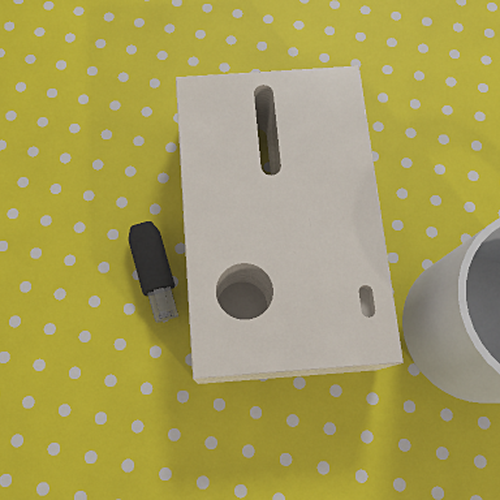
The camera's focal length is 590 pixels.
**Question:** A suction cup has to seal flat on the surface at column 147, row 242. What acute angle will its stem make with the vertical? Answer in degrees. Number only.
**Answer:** 1

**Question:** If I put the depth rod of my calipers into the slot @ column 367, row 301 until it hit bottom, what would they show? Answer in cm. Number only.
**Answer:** 0.6

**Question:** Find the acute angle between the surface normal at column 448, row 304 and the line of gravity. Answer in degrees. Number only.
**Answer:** 90

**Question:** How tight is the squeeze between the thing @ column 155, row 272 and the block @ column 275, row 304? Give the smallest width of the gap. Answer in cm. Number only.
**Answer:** 0.7

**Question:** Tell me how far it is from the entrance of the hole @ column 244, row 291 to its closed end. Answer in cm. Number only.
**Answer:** 3.9

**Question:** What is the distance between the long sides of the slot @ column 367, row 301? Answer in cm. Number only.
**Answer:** 0.6

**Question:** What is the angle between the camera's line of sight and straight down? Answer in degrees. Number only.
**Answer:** 15

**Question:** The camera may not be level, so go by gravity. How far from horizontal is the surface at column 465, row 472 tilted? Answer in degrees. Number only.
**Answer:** 0

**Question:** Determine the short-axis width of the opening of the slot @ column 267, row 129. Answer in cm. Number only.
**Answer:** 0.9

